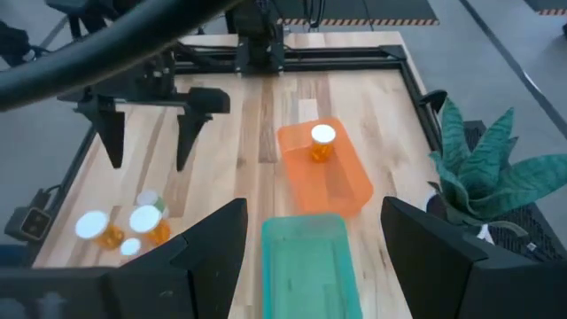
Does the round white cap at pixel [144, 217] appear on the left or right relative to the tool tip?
left
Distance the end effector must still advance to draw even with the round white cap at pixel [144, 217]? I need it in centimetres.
28.5 centimetres
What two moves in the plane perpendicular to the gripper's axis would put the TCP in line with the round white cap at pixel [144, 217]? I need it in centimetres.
left 23.1 centimetres, down 18.0 centimetres
